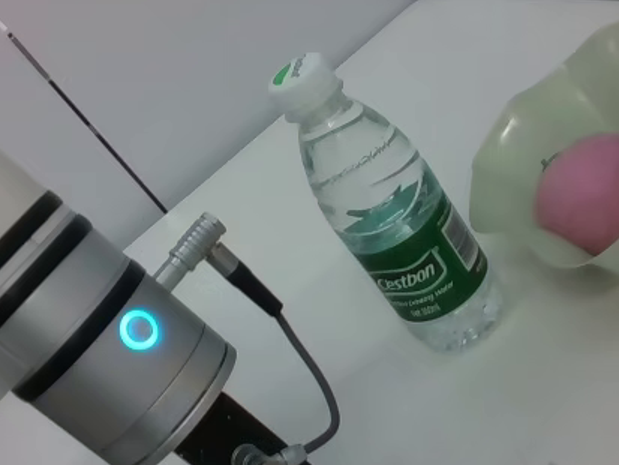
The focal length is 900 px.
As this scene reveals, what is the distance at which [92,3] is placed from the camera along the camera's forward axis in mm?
858

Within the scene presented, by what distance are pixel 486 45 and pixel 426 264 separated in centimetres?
37.3

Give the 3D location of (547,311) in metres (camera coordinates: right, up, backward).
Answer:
(0.128, -0.042, -0.481)

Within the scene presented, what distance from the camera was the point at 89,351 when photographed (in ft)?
0.958

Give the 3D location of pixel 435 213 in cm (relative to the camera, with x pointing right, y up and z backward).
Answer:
(6.4, 1.0, -46.1)

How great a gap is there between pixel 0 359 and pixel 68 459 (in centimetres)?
39.8

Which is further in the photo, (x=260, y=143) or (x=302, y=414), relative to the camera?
(x=260, y=143)

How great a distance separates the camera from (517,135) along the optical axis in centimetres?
54.5

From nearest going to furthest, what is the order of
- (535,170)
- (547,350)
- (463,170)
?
(547,350) → (535,170) → (463,170)

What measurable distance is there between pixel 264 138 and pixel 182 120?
0.283 ft

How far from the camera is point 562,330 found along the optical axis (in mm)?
463

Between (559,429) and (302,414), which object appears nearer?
(559,429)

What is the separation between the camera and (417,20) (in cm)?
92.0

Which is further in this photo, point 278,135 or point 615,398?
point 278,135

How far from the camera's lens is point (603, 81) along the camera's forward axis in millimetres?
548

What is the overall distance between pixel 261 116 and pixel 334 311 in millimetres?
398

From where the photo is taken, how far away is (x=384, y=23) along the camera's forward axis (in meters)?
0.969

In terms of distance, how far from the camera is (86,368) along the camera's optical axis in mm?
292

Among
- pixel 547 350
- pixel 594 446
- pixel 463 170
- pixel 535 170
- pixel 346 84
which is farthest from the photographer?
pixel 346 84

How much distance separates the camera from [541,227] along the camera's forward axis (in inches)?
18.60

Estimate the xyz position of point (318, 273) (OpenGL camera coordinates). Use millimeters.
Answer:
(6, -30, -653)

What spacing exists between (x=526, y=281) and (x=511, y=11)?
37.3cm

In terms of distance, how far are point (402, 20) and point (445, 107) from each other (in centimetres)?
23.8
